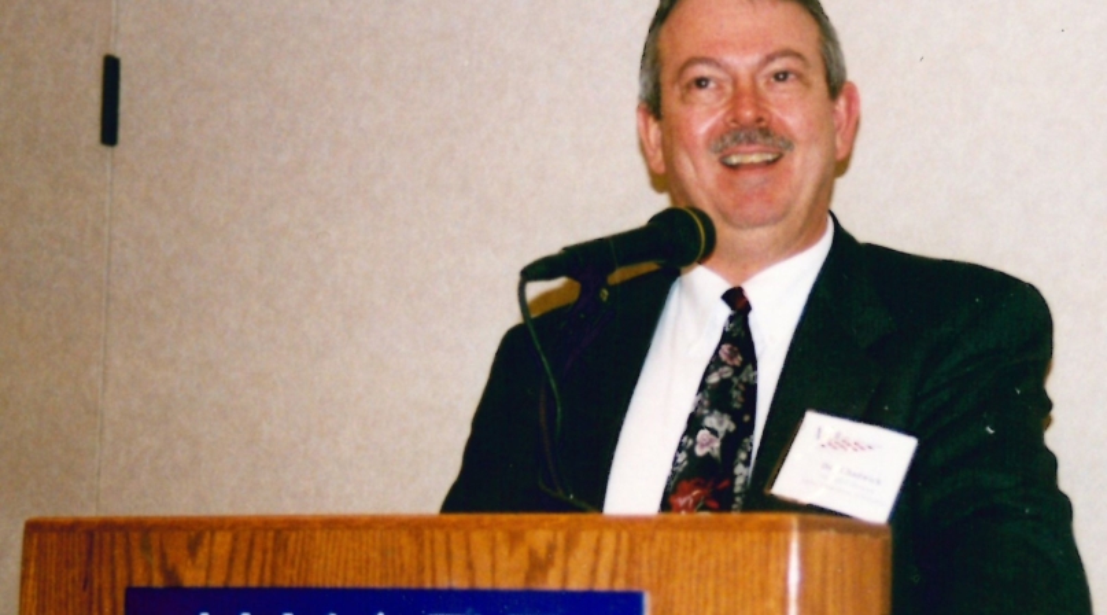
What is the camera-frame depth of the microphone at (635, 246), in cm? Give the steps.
Edge pixels: (526, 265), (715, 244)
Physical size parallel to the image plane ≈ 12.9 cm
Size in the image = √((715 − 526)² + (265 − 244)²) = 190 px
Focal length ≈ 2770 px
Distance from the camera = focal length × physical size ÷ size in the image = 2770 × 12.9 ÷ 190 = 188.1 cm
